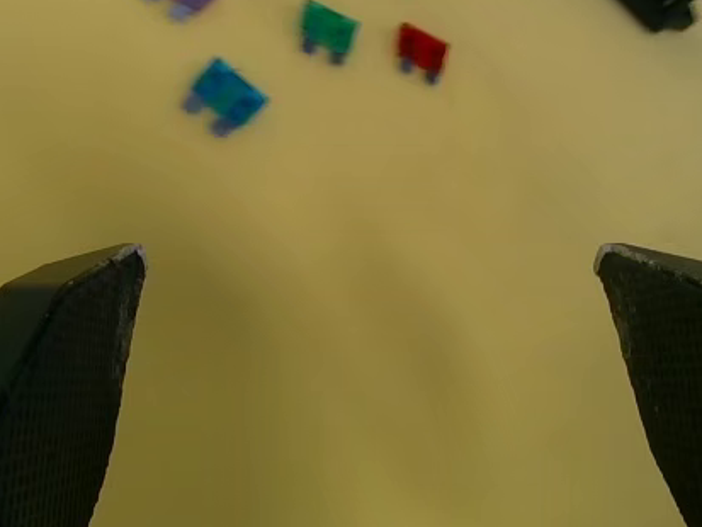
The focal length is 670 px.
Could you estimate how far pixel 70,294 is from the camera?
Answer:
73mm
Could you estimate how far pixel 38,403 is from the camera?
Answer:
64mm
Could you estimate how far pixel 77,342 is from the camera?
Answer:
74mm
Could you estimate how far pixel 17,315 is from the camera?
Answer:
68mm
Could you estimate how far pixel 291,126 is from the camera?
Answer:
194mm
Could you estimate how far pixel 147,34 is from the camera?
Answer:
179mm
